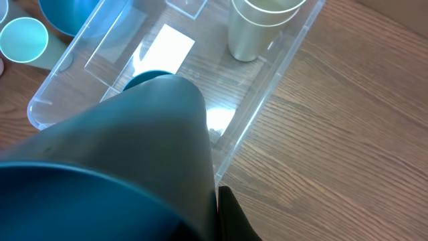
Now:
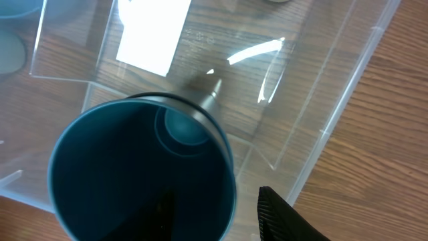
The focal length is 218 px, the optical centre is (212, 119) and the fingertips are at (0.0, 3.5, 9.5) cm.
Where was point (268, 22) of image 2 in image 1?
[235, 72]
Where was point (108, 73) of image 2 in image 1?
[123, 83]
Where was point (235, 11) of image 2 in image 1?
[217, 62]
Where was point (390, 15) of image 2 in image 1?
[285, 66]
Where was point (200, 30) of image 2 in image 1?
[192, 68]
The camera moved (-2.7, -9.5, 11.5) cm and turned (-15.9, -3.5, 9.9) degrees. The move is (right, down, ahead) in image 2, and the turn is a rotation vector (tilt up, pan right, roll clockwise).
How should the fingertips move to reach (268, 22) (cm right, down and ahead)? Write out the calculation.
Match in image 1: (235, 72)
Lens distortion: small
Without the rotation = (235, 72) rotated by (15.9, 3.5, -9.9) degrees = (237, -3)
Disparity in x = 237 - 268 = -31 px
Pixels from centre = 237 - 212 = 25 px
Depth = (focal length * move right - pixels from centre * move ahead) / disparity = (218 * (-2.7) - 25 * 11.5) / (-31) = (-588.6 - 287.5) / (-31) = -876.1 / (-31) = 28.3 cm
Right of the camera ~ 7.4 cm
Down from the camera ~ -12.7 cm
Offset = (right, down, depth) - fingertips = (7.4, -12.7, 28.3) - (0.0, 3.5, 9.5) = (7.4, -16.2, 18.8) cm
Between the fingers? no
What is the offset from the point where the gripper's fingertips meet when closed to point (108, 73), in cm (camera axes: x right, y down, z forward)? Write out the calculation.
Match in image 1: (123, 83)
Lens distortion: small
Without the rotation = (123, 83) rotated by (15.9, 3.5, -9.9) degrees = (121, 35)
Disparity in y = 35 - 73 = -38 px
Pixels from centre = 35 - 119 = -84 px
Depth = (focal length * move down - pixels from centre * move ahead) / disparity = (218 * (-9.5) - (-84) * 11.5) / (-38) = (-2071 - (-966)) / (-38) = -1105 / (-38) = 29.1 cm
Right of the camera ~ -14.0 cm
Down from the camera ~ -6.2 cm
Offset = (right, down, depth) - fingertips = (-14.0, -6.2, 29.1) - (0.0, 3.5, 9.5) = (-14.0, -9.7, 19.6) cm
Between the fingers? no
